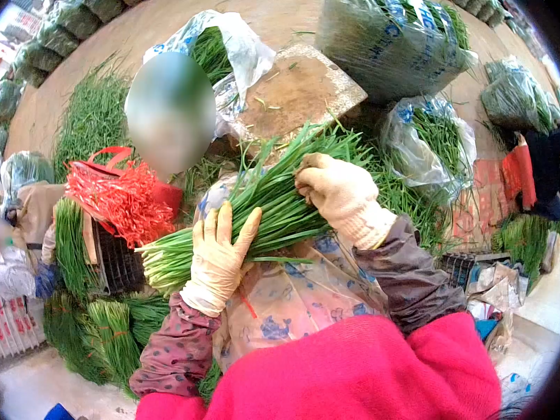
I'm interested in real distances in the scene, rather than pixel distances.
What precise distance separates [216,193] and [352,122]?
71.3cm

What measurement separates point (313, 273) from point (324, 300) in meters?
0.066

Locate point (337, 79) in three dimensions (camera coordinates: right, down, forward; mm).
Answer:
(202, -433, 605)

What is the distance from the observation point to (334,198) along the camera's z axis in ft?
0.836

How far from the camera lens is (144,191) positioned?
451 mm

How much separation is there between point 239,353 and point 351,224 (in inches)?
10.40

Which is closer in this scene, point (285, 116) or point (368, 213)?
point (368, 213)

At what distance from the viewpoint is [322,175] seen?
263mm

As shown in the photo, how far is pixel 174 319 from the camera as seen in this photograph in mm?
259

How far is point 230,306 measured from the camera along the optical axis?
1.122ft

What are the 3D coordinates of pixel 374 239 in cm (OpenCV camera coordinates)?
(11.7, 3.5, 24.7)

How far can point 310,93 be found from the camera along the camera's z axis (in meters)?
0.610

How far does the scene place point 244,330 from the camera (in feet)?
0.969

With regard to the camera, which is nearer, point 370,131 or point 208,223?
point 208,223

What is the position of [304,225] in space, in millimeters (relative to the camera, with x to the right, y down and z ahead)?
(39, 26, 343)

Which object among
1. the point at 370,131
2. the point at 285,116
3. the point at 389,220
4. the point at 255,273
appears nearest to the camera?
the point at 389,220

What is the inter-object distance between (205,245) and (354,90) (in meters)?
0.650

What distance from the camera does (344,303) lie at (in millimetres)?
303

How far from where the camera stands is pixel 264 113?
0.606 meters

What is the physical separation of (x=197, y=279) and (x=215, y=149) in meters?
0.706

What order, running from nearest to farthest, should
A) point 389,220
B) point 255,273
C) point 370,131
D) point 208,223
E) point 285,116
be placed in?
1. point 389,220
2. point 208,223
3. point 255,273
4. point 285,116
5. point 370,131

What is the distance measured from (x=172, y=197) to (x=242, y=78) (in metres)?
0.522

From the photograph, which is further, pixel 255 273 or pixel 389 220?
pixel 255 273
